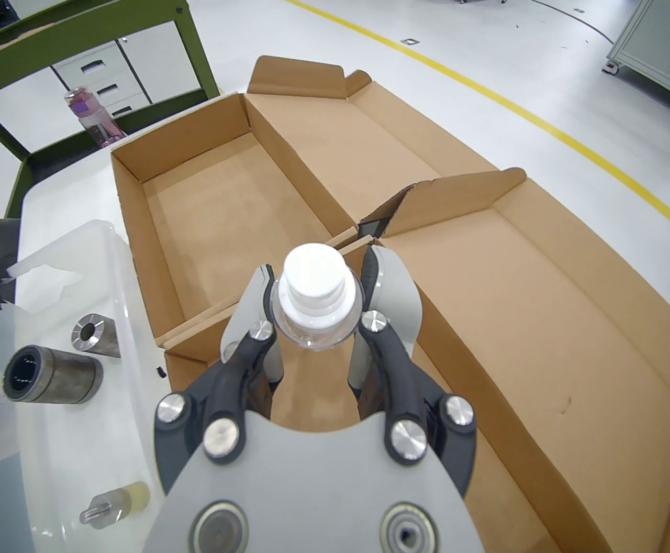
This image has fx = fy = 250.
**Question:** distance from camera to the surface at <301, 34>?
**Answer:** 2.071 m.

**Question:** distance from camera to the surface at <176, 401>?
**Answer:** 0.070 m.

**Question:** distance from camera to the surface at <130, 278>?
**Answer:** 0.229 m.

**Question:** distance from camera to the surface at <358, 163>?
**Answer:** 0.315 m.

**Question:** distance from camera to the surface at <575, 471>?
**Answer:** 0.143 m.

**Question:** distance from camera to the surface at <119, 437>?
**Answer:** 0.241 m.

